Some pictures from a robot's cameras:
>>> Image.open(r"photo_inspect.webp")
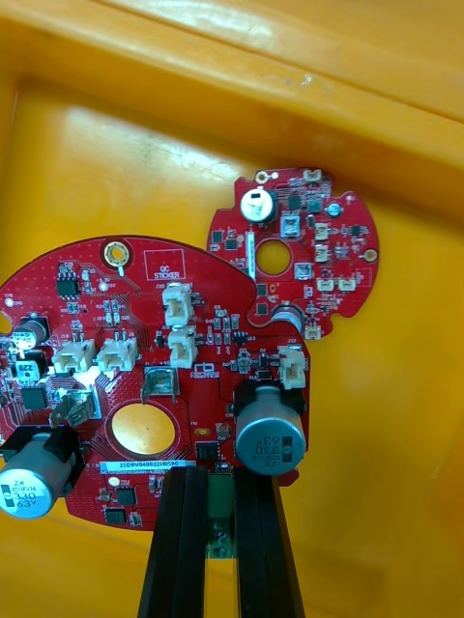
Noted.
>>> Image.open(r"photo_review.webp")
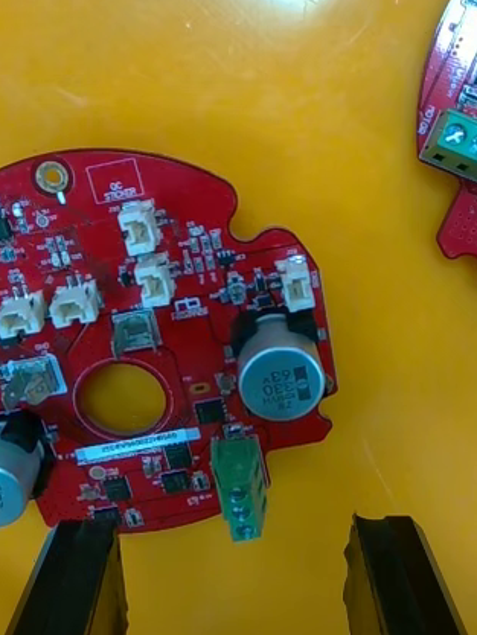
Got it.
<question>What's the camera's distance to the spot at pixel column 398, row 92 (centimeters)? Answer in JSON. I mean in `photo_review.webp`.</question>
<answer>{"value_cm": 11.9}</answer>
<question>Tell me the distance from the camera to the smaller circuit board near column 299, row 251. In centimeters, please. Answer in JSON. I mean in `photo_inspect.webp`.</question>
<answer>{"value_cm": 20.1}</answer>
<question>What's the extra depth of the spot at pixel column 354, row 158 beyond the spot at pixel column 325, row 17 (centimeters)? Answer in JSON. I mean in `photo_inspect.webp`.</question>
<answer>{"value_cm": 3.4}</answer>
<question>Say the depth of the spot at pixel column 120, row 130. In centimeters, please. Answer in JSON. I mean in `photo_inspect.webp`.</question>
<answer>{"value_cm": 20.6}</answer>
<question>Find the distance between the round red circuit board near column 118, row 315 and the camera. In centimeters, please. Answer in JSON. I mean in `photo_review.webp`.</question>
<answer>{"value_cm": 12.2}</answer>
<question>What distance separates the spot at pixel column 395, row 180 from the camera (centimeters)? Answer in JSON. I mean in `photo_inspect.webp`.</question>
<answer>{"value_cm": 17.6}</answer>
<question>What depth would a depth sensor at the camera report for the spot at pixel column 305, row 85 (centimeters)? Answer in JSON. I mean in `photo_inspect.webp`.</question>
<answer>{"value_cm": 13.7}</answer>
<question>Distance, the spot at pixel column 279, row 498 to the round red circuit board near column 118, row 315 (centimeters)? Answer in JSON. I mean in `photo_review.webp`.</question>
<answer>{"value_cm": 6.1}</answer>
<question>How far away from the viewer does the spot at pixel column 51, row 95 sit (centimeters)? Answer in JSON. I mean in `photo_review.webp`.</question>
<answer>{"value_cm": 11.9}</answer>
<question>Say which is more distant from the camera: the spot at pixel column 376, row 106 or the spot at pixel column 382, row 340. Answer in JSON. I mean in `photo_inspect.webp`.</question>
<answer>{"value": "spot at pixel column 382, row 340"}</answer>
